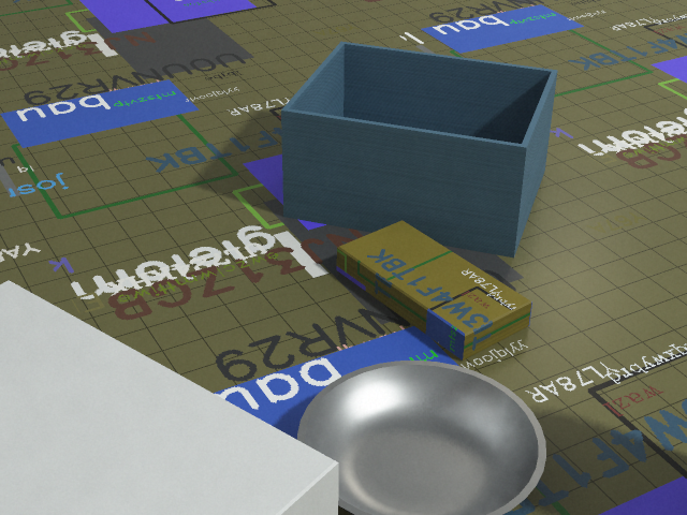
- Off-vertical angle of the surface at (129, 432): 90 deg
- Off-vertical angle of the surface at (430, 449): 90 deg
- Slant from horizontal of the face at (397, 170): 90 deg
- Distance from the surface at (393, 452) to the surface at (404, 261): 122 millimetres
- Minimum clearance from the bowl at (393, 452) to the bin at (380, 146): 119 millimetres
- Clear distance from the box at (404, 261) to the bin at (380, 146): 6 millimetres
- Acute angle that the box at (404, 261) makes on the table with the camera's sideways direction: 52 deg
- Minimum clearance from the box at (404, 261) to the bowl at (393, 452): 27 millimetres
